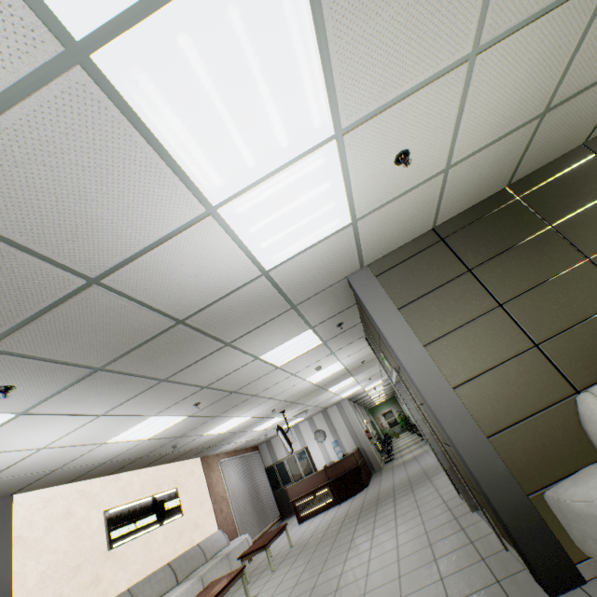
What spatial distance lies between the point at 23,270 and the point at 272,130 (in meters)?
1.75

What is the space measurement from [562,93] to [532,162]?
0.89m

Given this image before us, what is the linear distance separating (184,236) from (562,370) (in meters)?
3.60

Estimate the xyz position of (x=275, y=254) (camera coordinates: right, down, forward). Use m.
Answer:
(-0.21, -0.41, 2.78)

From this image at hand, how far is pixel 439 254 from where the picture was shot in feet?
11.8

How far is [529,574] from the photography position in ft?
8.82

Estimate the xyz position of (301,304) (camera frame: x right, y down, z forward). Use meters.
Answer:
(0.04, 0.08, 3.90)

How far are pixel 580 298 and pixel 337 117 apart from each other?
3067mm

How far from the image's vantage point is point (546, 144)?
323 cm

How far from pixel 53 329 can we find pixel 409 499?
24.9 ft

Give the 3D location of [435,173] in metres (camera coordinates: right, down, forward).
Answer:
(1.29, -1.18, 2.81)

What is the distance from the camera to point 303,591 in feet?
15.7

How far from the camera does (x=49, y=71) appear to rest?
3.93ft

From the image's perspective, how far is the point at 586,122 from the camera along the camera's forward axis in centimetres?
322

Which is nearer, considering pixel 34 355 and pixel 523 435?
pixel 34 355

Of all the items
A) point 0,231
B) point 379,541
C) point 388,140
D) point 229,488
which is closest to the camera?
point 0,231

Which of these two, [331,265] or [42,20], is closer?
[42,20]

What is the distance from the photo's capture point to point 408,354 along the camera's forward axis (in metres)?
3.25

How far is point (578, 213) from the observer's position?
10.9ft

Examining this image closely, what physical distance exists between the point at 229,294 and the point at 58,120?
6.21ft

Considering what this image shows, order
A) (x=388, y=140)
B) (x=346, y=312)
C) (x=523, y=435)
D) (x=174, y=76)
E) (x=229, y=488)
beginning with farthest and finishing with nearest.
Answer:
(x=229, y=488) > (x=346, y=312) > (x=523, y=435) > (x=388, y=140) > (x=174, y=76)

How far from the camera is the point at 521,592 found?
2.53 metres

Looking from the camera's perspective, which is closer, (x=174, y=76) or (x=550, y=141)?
(x=174, y=76)
